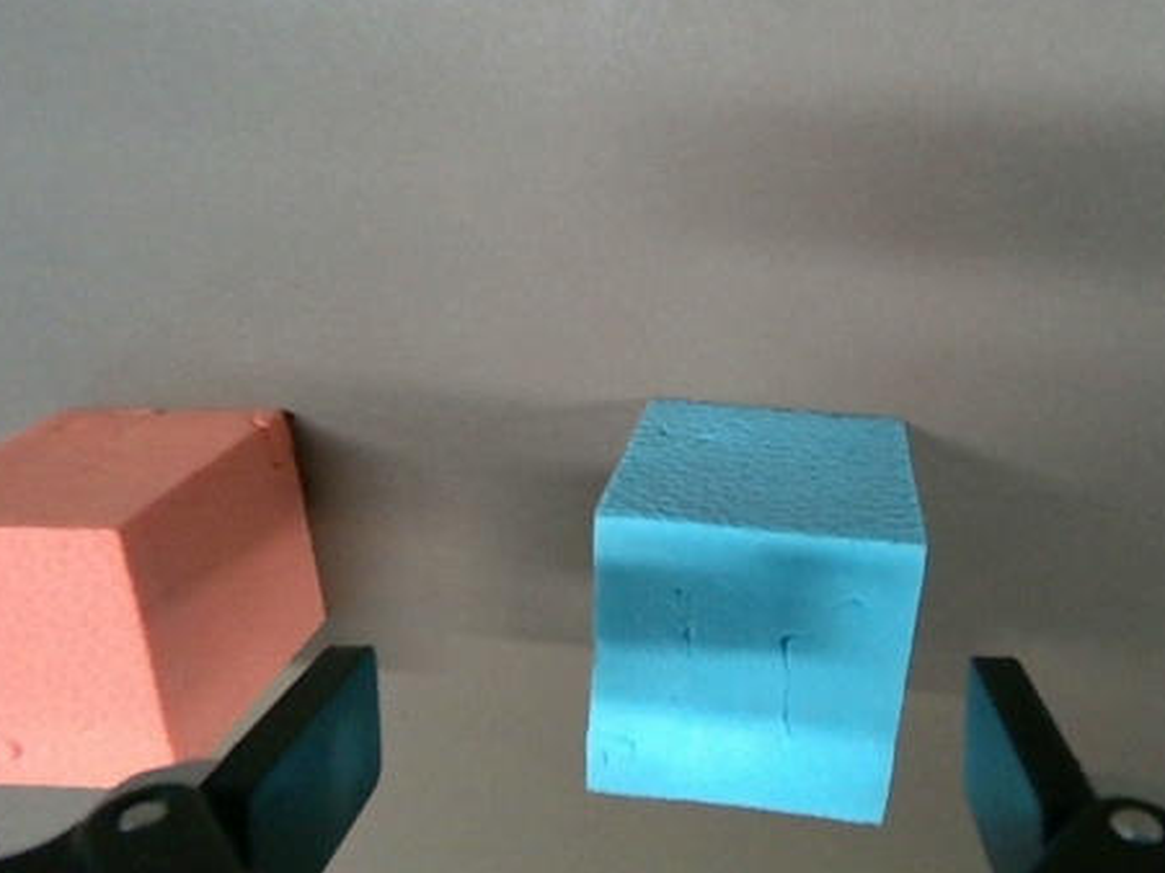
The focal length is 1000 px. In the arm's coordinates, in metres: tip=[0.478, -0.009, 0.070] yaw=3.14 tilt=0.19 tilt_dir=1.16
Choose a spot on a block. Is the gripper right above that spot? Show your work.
Block: pixel (112, 590)
Spot straight below the gripper: (688, 640)
Error right in the image ≈ -0.107 m
Error up in the image ≈ 0.010 m
Image right, in the arm's axes = (cos(yaw), sin(yaw)) = (cos(3.14), sin(3.14)) = (-1.000, 0.002)
Image up, in the arm's axes = (-sin(yaw), cos(yaw)) = (-0.002, -1.000)
Move = error right * image right + error up * image up = -0.107 * (-1.000, 0.002) + 0.010 * (-0.002, -1.000) = (0.107, -0.010) m
New position = tip + move = (0.478, -0.009) + (0.107, -0.010) = (0.585, -0.019) m
Length of the move = sqrt(0.107^2 + (-0.010)^2) = 0.107 m
Lined up (within 0.02 m)? 0.107 >= 0.02, so no
